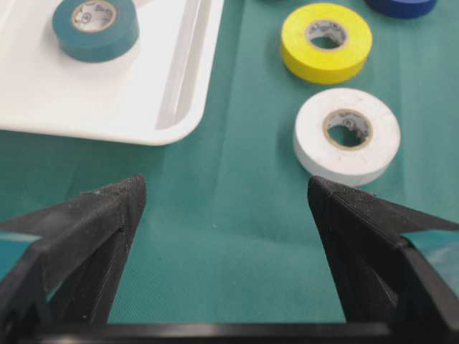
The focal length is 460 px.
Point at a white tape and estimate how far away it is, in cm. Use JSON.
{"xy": [353, 109], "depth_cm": 35.0}
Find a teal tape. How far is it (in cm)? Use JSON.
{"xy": [96, 30], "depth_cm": 38.3}
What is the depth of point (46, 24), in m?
0.413
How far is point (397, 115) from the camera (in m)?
0.370
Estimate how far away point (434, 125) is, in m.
0.365
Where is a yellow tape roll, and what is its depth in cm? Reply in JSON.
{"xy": [318, 64], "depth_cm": 37.1}
